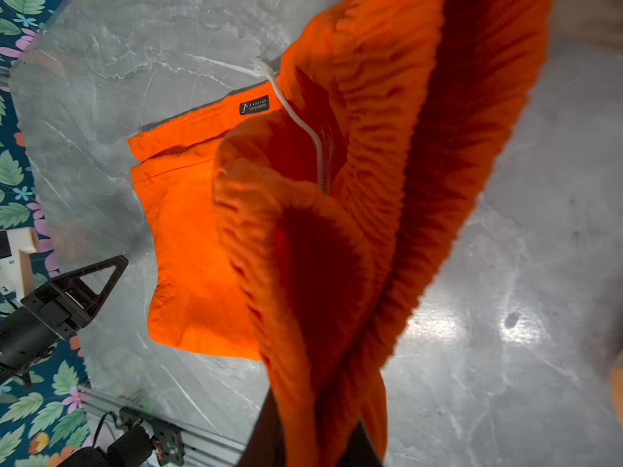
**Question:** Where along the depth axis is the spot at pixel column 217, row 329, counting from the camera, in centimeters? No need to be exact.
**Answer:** 36 cm

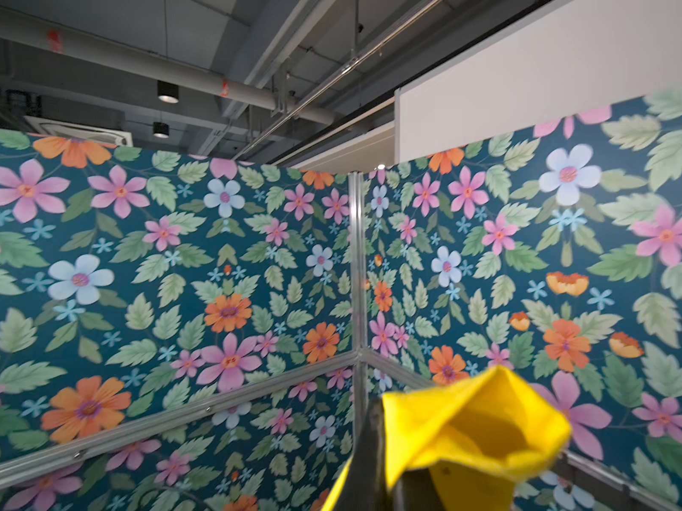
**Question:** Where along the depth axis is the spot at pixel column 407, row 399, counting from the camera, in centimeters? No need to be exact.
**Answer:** 8 cm

